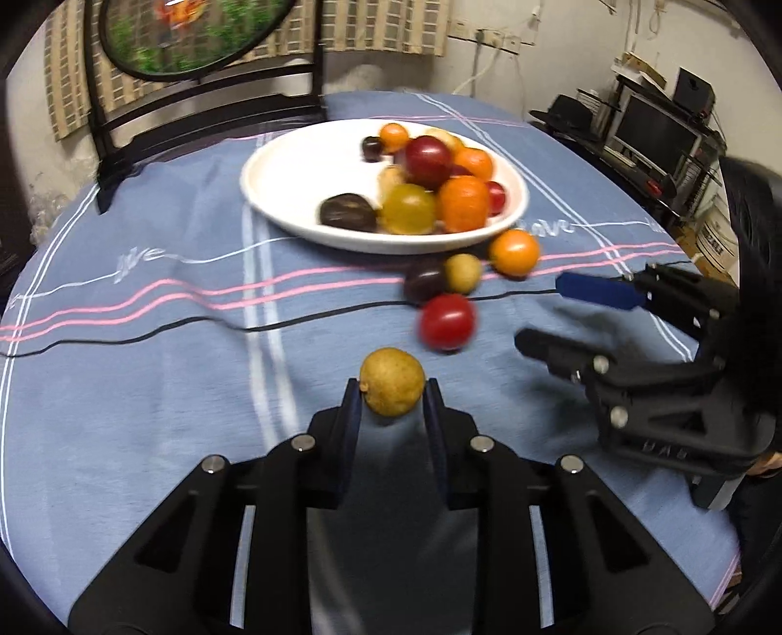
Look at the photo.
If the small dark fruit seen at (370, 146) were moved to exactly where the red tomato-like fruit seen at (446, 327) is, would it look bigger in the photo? Yes
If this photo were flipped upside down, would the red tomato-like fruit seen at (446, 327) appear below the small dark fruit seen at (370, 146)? No
